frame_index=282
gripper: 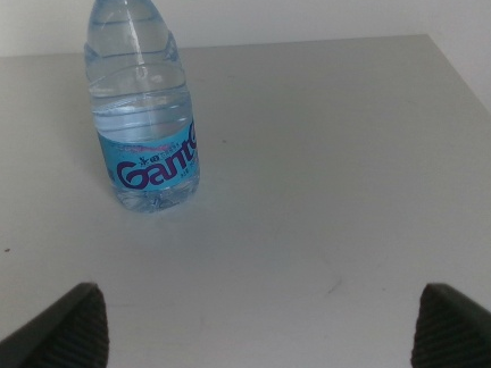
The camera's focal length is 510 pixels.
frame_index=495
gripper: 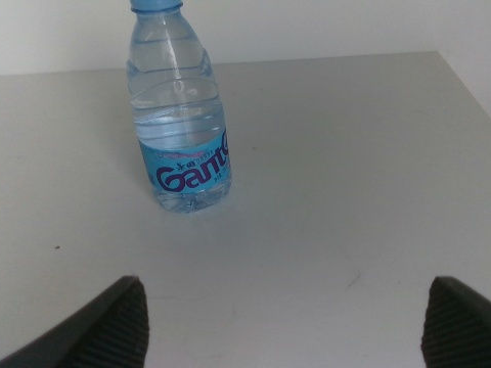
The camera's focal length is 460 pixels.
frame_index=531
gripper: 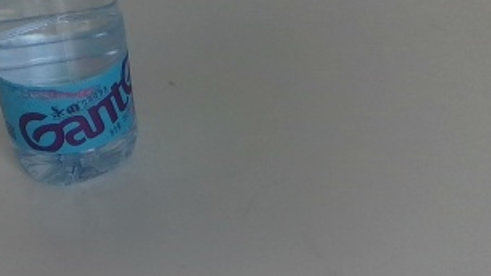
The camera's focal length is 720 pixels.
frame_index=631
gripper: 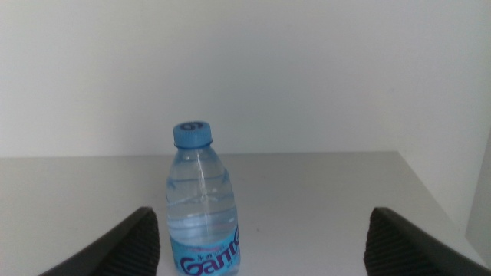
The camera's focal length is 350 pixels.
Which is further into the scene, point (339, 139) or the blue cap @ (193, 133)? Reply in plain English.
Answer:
Measured from the camera, the farther of point (339, 139) and the blue cap @ (193, 133) is point (339, 139).
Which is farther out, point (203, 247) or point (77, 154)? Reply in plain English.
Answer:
Of point (203, 247) and point (77, 154), the one farther from the camera is point (77, 154).
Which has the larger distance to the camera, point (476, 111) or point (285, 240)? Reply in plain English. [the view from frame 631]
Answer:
Between point (476, 111) and point (285, 240), the more distant from the lens is point (476, 111).
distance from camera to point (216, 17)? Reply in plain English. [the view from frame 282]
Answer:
Along the camera's viewing axis, point (216, 17) is 61.3 centimeters out.
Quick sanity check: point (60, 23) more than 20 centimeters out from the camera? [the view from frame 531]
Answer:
Yes.
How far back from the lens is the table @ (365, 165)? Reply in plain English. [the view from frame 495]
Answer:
Seen from the camera, the table @ (365, 165) lies at a depth of 40.5 centimeters.
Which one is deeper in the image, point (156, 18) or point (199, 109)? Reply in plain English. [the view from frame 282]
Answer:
Comparing how far point (199, 109) and point (156, 18) are from the camera, the farther is point (199, 109).
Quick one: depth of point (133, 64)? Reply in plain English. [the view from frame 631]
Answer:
Along the camera's viewing axis, point (133, 64) is 57.8 centimeters out.
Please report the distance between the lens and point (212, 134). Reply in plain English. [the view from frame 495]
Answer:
From the lens, point (212, 134) is about 32.8 centimeters away.
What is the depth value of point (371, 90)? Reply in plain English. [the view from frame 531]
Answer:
In camera coordinates, point (371, 90) has a depth of 43.2 centimeters.
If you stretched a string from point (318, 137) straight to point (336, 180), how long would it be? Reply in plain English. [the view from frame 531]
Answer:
Point (318, 137) and point (336, 180) sit about 3.9 centimeters from each other.
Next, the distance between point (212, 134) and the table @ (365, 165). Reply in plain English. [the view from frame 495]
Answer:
Measured in 3D, the distance from point (212, 134) to the table @ (365, 165) is 15.1 centimeters.
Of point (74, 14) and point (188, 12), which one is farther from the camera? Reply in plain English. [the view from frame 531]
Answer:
Of the pair point (188, 12) and point (74, 14), the one farther out is point (188, 12).
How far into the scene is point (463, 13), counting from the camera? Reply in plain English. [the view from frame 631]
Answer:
The depth at point (463, 13) is 51.3 centimeters.
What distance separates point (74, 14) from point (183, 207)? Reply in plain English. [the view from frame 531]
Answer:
The estimated distance from point (183, 207) to point (74, 14) is 10.4 centimeters.
